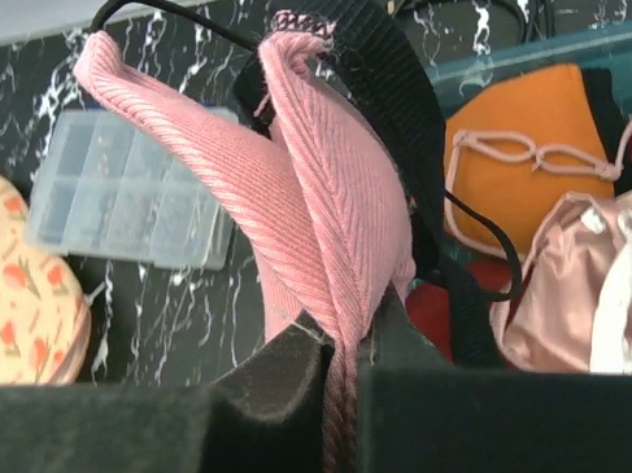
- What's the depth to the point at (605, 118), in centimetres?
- 31.3 cm.
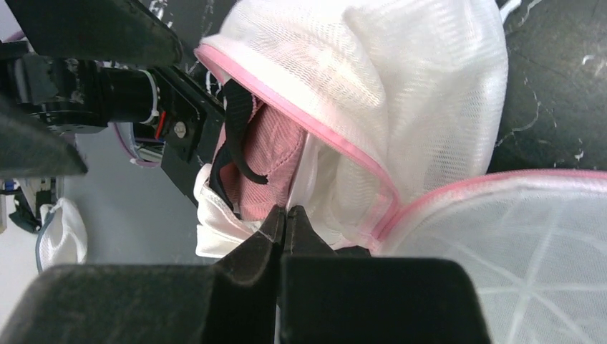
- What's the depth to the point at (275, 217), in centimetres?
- 12.1 cm.
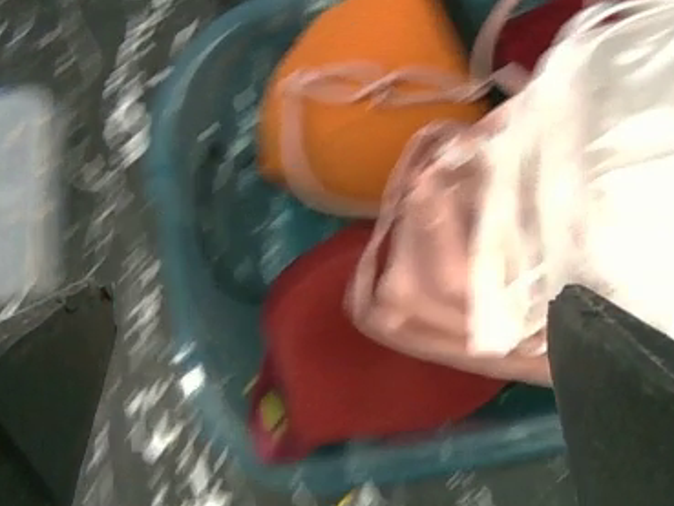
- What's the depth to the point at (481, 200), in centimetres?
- 36.0 cm.
